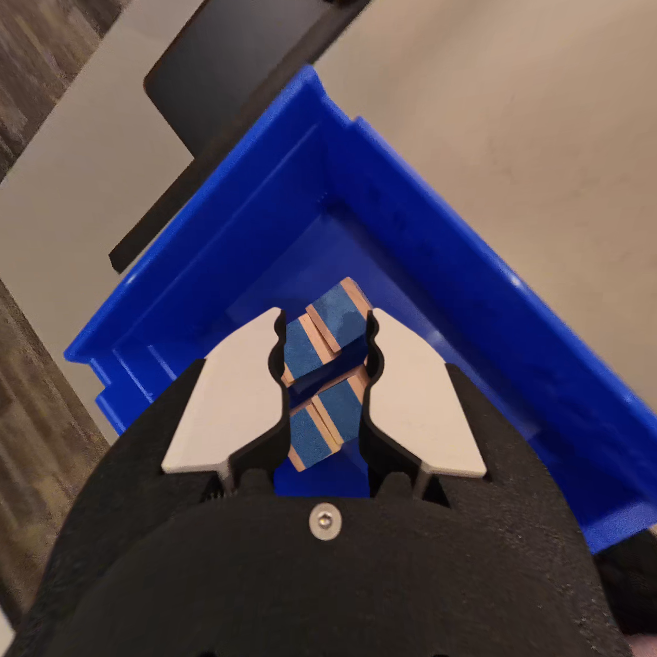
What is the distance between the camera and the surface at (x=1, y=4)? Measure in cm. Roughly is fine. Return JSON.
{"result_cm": 124}
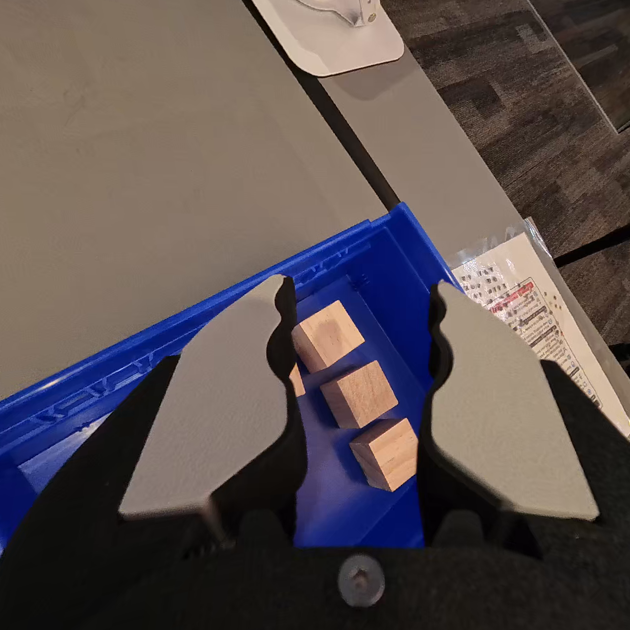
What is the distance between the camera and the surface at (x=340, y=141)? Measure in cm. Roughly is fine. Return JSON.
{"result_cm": 39}
